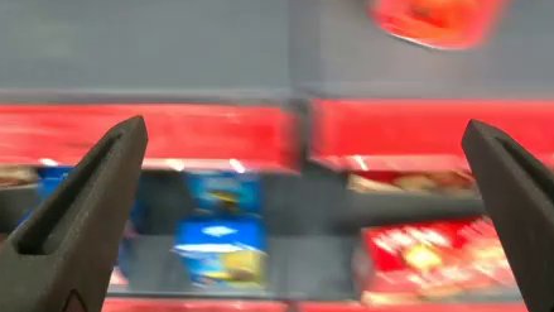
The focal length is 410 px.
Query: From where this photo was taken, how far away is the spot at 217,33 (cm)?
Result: 27.5
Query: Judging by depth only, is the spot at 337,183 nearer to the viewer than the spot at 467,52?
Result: no
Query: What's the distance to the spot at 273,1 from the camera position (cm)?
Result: 29.1
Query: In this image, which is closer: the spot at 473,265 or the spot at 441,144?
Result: spot at 441,144
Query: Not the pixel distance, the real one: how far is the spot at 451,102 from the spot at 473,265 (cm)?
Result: 32.2
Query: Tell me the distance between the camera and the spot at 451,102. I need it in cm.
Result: 23.5
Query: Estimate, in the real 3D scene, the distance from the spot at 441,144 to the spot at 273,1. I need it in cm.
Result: 15.1
